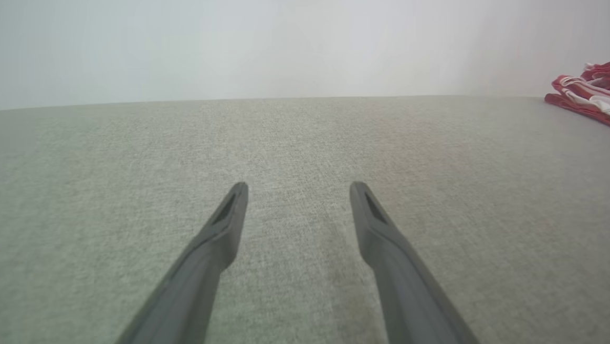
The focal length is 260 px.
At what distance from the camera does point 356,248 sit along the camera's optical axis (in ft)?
0.392

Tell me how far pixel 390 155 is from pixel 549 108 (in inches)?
14.78

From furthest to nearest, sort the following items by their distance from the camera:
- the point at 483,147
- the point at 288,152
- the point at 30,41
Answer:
the point at 30,41, the point at 483,147, the point at 288,152

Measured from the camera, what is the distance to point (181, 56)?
0.393 m

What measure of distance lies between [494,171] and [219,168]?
0.638 ft

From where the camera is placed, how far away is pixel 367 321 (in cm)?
9.4

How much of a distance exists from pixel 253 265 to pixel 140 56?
412 mm

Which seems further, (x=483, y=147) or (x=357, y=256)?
(x=483, y=147)

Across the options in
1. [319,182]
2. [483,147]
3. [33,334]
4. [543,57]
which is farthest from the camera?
[543,57]

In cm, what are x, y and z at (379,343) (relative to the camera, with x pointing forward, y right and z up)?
(8.9, 2.7, -6.2)

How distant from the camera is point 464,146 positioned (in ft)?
0.702

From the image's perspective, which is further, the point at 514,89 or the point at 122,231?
the point at 514,89

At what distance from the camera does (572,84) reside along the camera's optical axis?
383mm

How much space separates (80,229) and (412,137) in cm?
23.2

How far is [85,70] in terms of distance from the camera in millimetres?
360

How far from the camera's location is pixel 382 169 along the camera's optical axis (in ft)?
0.563

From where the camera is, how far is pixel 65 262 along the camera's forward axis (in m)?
0.097

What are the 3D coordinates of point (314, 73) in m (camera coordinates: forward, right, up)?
(0.474, 0.018, 0.181)

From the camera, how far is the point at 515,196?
0.164 metres

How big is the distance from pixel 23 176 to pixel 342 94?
0.474 meters

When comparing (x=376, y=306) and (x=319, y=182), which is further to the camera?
(x=319, y=182)

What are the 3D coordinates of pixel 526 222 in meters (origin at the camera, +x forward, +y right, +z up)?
(0.145, 0.128, -0.029)

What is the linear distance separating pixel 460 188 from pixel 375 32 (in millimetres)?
403
